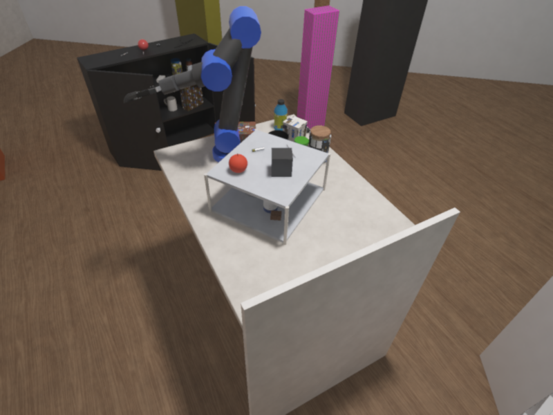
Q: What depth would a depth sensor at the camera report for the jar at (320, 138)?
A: ~1.41 meters.
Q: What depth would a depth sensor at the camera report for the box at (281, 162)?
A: ~1.14 meters.
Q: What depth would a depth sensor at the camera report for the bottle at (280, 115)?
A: ~1.61 meters.
